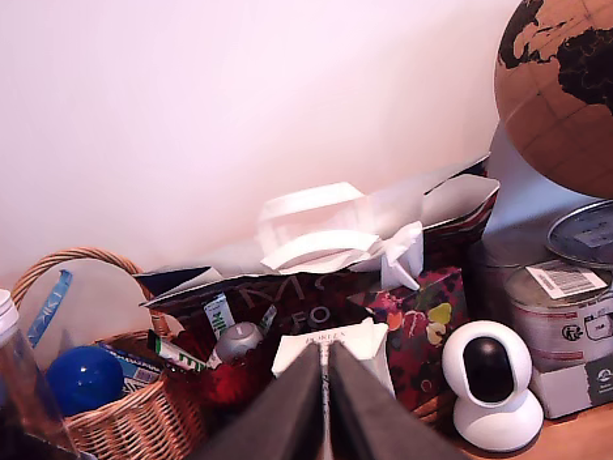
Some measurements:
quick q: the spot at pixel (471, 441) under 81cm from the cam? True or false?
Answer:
True
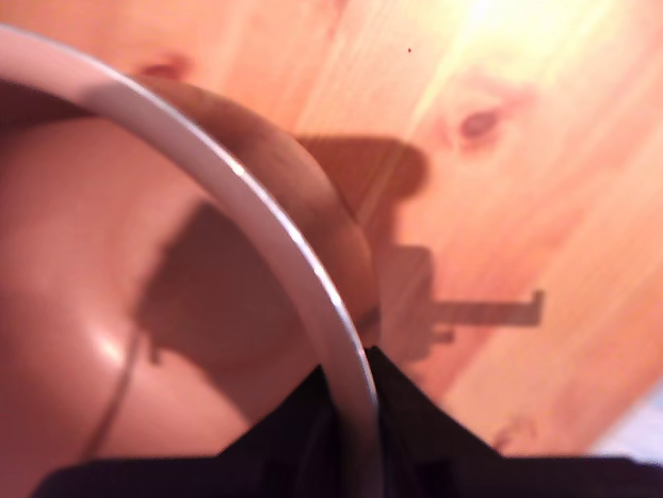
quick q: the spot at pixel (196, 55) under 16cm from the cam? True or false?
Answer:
False
